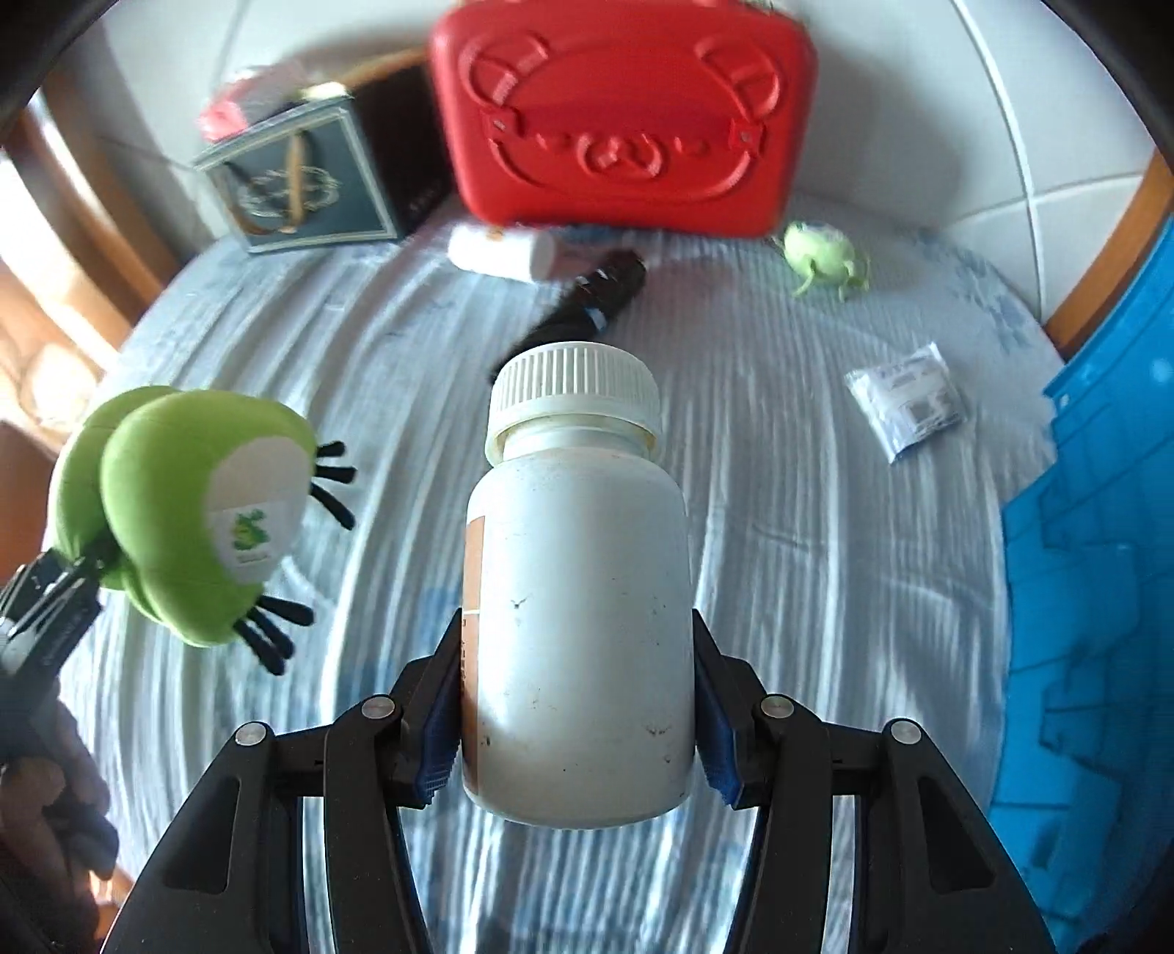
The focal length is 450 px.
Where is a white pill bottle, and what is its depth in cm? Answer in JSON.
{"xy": [580, 624], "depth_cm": 8.0}
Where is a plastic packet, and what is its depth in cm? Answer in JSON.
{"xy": [907, 401], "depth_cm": 27.0}
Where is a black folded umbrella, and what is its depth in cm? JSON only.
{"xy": [595, 298], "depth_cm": 29.7}
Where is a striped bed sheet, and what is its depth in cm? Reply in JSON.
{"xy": [808, 551], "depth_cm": 25.4}
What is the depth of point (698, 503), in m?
0.270
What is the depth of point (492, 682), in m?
0.081
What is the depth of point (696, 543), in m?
0.261
